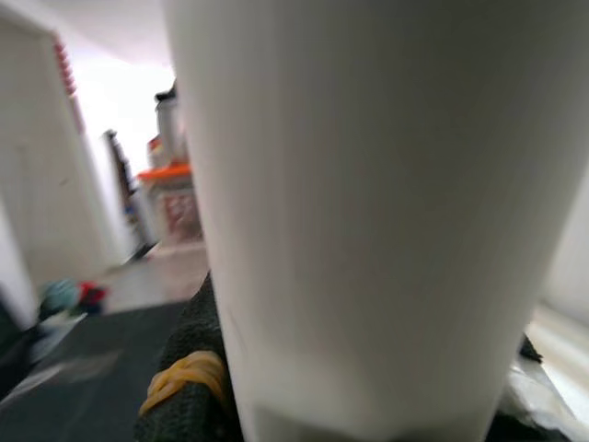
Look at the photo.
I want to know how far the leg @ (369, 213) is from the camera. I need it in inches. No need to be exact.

Close to 2 inches.

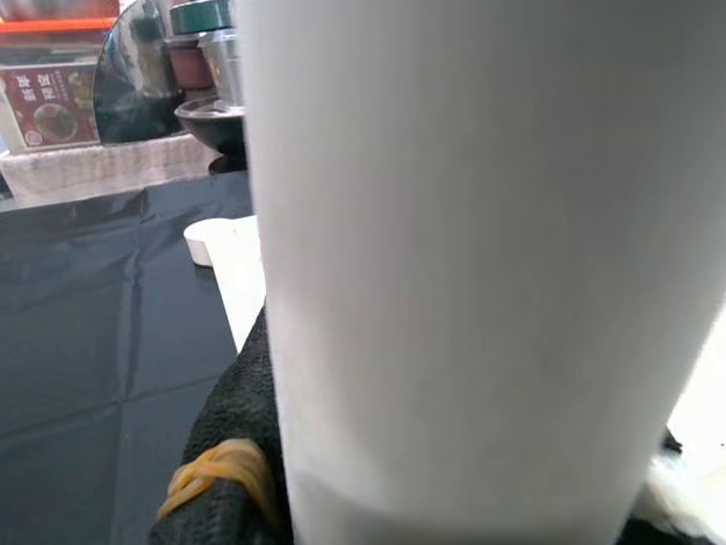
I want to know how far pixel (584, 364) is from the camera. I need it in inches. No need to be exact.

Close to 2 inches.

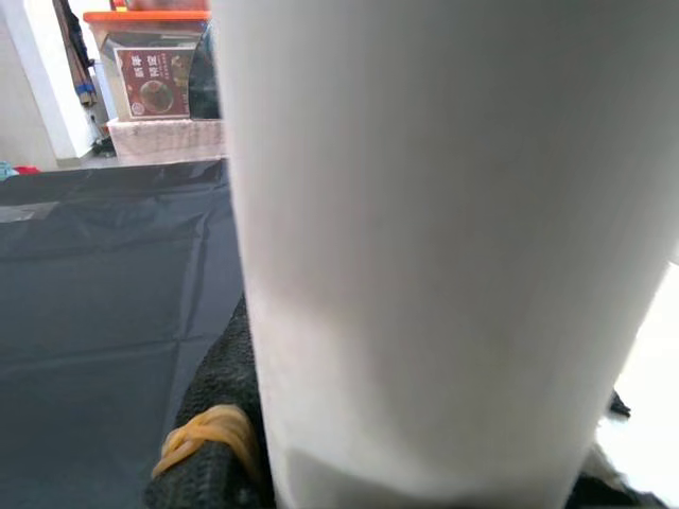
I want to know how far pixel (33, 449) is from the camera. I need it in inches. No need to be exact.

Close to 11 inches.

